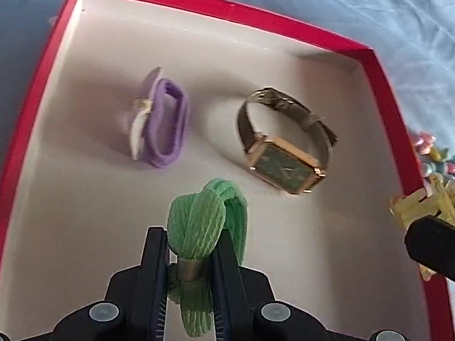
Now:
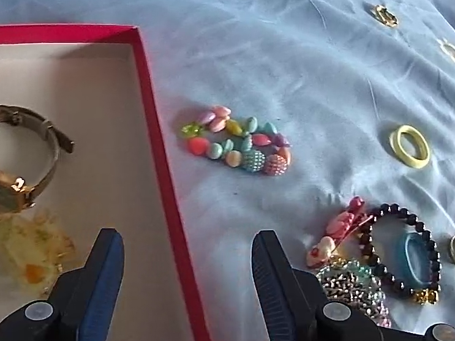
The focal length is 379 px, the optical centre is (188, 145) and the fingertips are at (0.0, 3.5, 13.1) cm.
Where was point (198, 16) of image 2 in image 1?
[405, 51]
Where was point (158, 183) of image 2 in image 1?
[403, 192]
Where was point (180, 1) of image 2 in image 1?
[389, 33]
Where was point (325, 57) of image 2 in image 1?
out of view
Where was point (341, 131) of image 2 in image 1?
out of view
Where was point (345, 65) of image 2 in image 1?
out of view
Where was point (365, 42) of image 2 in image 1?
out of view
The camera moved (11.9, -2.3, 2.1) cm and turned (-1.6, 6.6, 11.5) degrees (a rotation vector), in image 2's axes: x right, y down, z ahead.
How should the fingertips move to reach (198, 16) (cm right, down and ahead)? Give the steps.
In image 1: (405, 51)
Lens distortion: too large to triangulate
Depth by eye ≈ 26.4 cm
Right of the camera ≈ 0.8 cm
Down from the camera ≈ -9.3 cm
Offset = (right, down, depth) - fingertips = (0.8, -9.3, 26.4) - (0.0, 3.5, 13.1) = (0.8, -12.8, 13.3) cm
Would closing now pinch that exact spot? no
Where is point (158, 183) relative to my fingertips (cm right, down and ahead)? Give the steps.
In image 1: (403, 192)
Lens distortion: too large to triangulate
Depth by eye ≈ 19.0 cm
Right of the camera = (x - centre x) * depth / focal length = (158 - 188) * 19.0 / 379 = -1.5 cm
Down from the camera = (y - centre y) * depth / focal length = (183 - 145) * 19.0 / 379 = 1.9 cm
Offset = (right, down, depth) - fingertips = (-1.5, 1.9, 19.0) - (0.0, 3.5, 13.1) = (-1.5, -1.6, 5.9) cm
Would closing now pinch that exact spot? no
